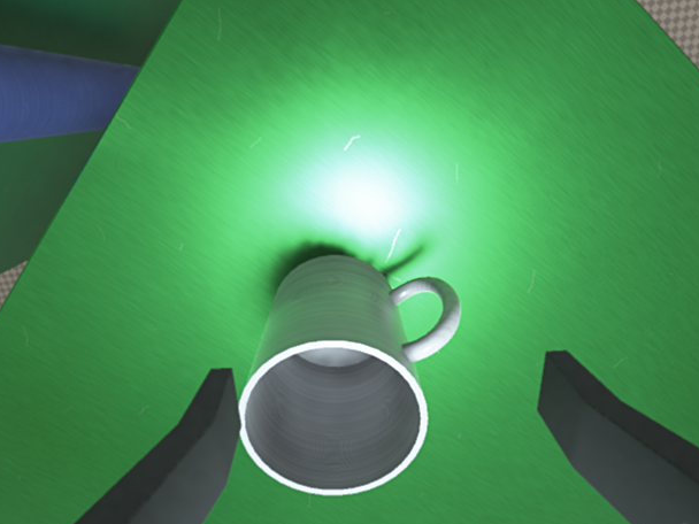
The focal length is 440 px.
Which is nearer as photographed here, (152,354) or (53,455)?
(152,354)

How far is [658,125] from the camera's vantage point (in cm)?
27.4

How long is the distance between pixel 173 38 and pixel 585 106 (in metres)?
0.25

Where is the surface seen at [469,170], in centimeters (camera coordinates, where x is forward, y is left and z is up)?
(28.1, -7.7, 5.9)

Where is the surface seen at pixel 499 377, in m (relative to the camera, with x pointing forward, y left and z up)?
(0.337, -0.115, -0.089)

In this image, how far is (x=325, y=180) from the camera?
28.2cm

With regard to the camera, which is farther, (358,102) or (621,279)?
(621,279)

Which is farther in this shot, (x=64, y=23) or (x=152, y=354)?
(x=64, y=23)

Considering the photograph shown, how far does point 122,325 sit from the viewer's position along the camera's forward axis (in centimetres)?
31.6

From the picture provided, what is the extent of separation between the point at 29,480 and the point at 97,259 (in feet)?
0.73

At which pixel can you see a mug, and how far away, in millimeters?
(340, 392), 298 millimeters

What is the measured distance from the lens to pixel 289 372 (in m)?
0.29

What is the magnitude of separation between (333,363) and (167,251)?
144mm

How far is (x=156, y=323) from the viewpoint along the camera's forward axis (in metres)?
0.32

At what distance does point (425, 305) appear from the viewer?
0.32 meters

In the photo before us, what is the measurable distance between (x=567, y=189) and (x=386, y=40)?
150mm

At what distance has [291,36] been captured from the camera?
9.91 inches

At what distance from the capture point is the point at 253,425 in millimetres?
223
